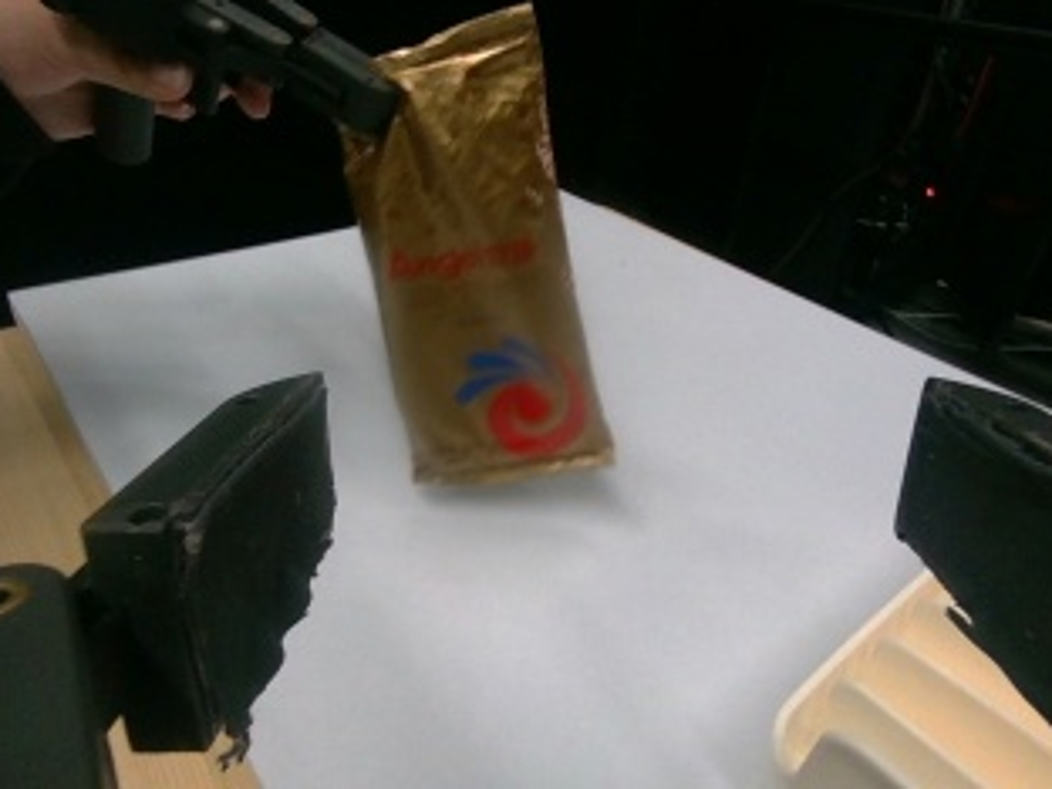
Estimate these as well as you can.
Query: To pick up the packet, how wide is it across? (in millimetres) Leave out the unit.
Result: 82
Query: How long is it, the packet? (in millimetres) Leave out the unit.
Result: 186
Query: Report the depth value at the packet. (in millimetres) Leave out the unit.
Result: 289
